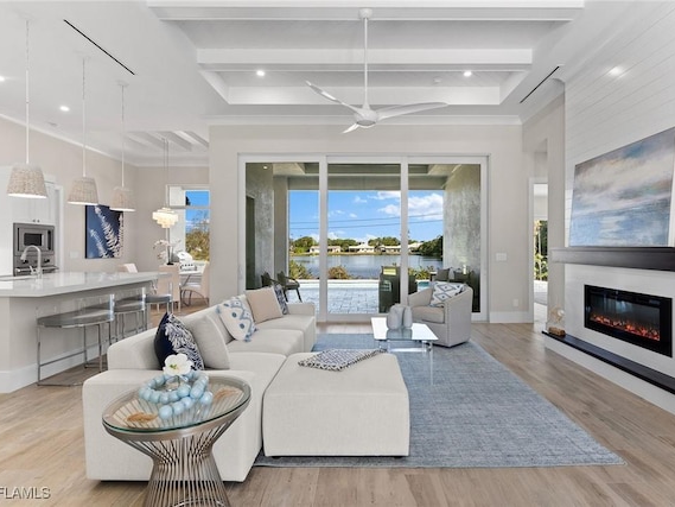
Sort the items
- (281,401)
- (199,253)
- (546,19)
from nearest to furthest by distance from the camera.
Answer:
(281,401), (546,19), (199,253)

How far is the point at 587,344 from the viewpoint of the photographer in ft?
13.6

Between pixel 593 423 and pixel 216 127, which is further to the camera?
pixel 216 127

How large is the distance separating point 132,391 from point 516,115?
6.19m

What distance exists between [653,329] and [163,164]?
9.29 meters

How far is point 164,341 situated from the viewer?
2303 mm

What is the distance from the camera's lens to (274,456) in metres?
2.33

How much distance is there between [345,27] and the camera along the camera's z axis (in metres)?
4.07

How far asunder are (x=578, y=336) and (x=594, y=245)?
3.56 ft

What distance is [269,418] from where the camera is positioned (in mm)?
2295

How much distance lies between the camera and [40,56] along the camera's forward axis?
4.16 m

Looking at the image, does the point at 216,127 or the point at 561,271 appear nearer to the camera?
the point at 561,271

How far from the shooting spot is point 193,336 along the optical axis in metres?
2.55

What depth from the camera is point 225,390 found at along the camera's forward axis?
184 cm

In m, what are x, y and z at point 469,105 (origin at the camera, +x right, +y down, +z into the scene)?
(1.85, -2.08, 5.67)

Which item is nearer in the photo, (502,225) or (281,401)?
(281,401)

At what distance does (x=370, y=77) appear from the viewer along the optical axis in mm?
5342

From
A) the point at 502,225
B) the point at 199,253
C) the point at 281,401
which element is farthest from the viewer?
the point at 199,253

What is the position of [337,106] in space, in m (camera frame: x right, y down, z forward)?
(0.00, -2.08, 5.77)

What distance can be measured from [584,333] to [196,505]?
4.11 meters

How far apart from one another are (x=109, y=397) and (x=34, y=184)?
2.60 m

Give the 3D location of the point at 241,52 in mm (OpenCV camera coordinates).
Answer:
(-1075, -2250, 4611)

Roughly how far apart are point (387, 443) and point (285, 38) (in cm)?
400
